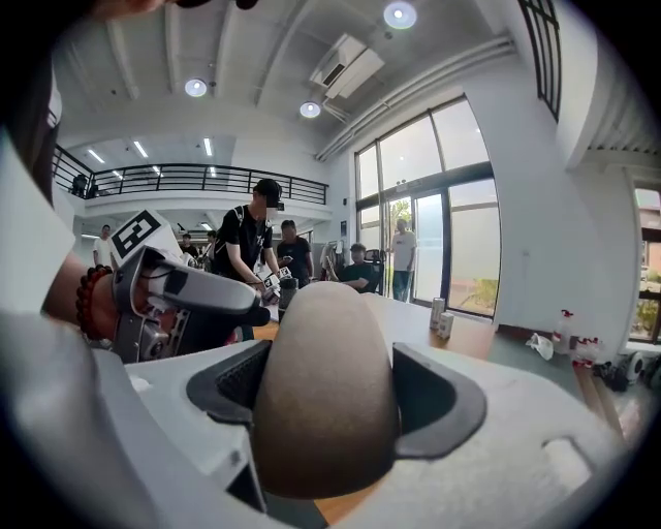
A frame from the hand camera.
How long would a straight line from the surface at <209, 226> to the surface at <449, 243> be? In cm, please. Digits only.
637.7
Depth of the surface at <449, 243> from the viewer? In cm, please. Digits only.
247.7
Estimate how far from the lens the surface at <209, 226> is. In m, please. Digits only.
4.148
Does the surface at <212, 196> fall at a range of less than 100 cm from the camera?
no
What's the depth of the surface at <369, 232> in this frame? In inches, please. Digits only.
159.5
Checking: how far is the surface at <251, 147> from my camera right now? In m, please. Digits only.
3.509
